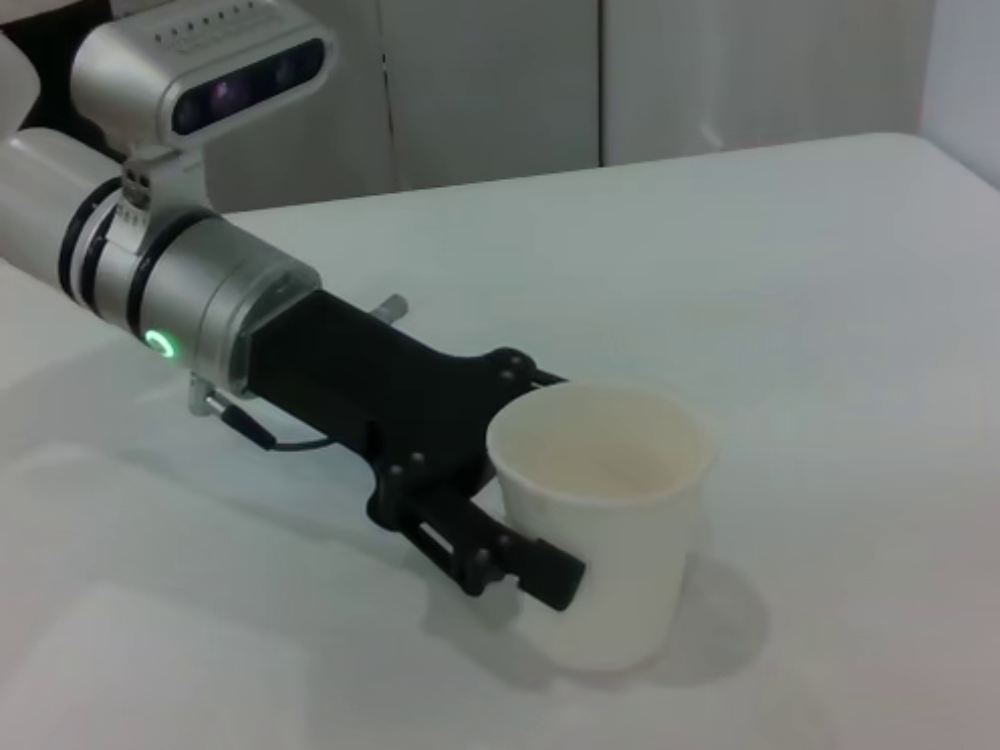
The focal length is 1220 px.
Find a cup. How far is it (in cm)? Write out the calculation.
Pixel: (601, 462)
Edge pixels: (601, 384), (601, 670)
Size in pixels = 670 - 384 = 286 px
True size: about 10.3 cm
Distance = focal length * true size / size in pixels = 1220 * 10.3 / 286 = 43.9 cm
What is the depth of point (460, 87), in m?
1.732
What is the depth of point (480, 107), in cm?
175.2
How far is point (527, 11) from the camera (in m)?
1.687
